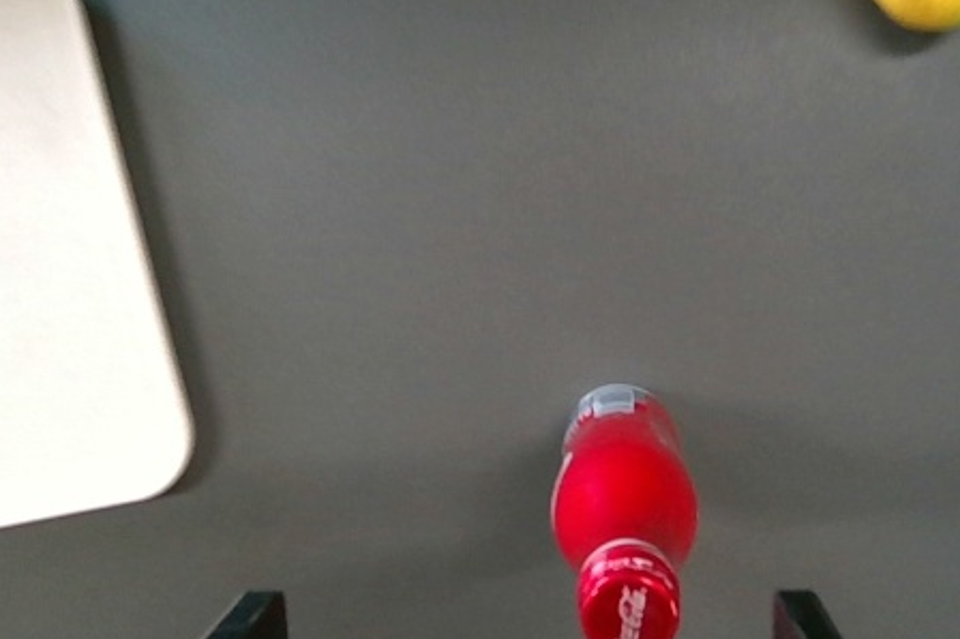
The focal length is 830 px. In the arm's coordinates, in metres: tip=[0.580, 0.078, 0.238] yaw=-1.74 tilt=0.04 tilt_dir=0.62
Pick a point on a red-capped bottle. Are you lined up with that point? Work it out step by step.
Red-capped bottle: at (622, 509)
Where the gripper would land: (570, 381)
Error right in the image: about 0.021 m
Error up in the image: about -0.015 m
Image right, in the arm's axes = (cos(yaw), sin(yaw)) = (cos(-1.74), sin(-1.74)) = (-0.168, -0.986)
Image up, in the arm's axes = (-sin(yaw), cos(yaw)) = (0.986, -0.168)
Move = error right * image right + error up * image up = 0.021 * (-0.168, -0.986) + (-0.015) * (0.986, -0.168) = (-0.018, -0.018) m
Goal = tip + move = (0.580, 0.078) + (-0.018, -0.018) = (0.562, 0.060) m
Distance to move = sqrt((-0.018)^2 + (-0.018)^2) = 0.025 m
Lined up (within 0.02 m)? 0.025 >= 0.02, so no
